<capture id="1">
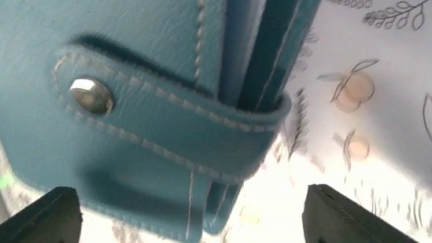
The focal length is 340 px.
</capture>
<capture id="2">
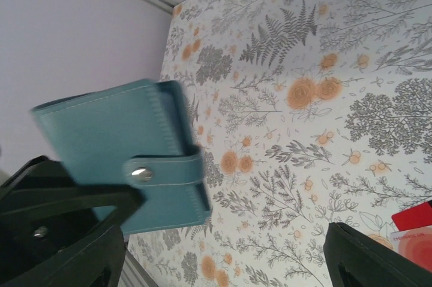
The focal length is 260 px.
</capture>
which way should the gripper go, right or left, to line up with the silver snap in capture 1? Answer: Left.
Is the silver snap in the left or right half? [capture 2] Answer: Left.
